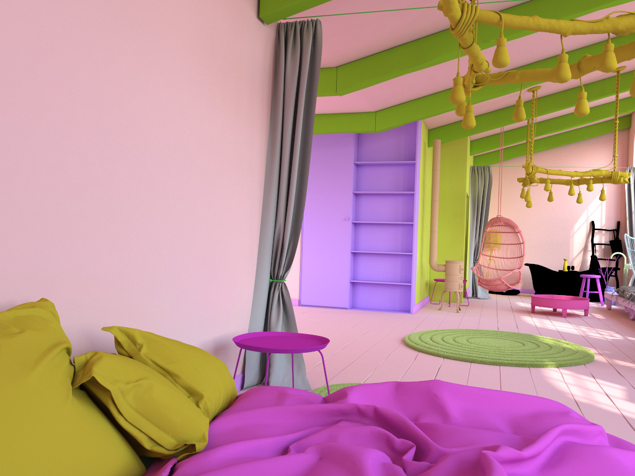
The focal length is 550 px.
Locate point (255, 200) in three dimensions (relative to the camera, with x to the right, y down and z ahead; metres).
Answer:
(-0.46, -0.32, 4.03)

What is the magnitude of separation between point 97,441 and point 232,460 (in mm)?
397

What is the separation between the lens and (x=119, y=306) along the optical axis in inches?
103

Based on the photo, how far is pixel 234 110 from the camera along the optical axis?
367 cm

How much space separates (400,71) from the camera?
223 inches

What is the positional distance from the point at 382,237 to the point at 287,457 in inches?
287

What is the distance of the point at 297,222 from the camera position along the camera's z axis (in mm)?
4236

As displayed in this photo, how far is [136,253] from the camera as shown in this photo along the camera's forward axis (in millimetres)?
2714

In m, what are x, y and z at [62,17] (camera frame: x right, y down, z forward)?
(-1.02, -0.91, 2.20)

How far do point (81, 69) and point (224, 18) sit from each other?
1.42 metres

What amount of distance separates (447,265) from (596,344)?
9.84 feet

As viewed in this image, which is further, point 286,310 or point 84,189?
point 286,310

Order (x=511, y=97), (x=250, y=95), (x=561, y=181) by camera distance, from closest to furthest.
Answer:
1. (x=250, y=95)
2. (x=511, y=97)
3. (x=561, y=181)

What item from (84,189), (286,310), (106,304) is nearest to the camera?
(84,189)

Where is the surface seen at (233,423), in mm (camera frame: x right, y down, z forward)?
(-302, 644, 1974)

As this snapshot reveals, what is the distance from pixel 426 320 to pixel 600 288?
4881 millimetres

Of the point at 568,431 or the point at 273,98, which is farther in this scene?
the point at 273,98

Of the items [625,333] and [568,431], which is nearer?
[568,431]

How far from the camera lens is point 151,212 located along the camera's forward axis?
9.26ft

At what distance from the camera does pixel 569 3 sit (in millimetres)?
5172

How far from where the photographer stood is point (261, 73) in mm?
4061

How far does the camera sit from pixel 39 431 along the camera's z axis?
1.41 metres

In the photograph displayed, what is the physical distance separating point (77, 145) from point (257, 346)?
144 centimetres
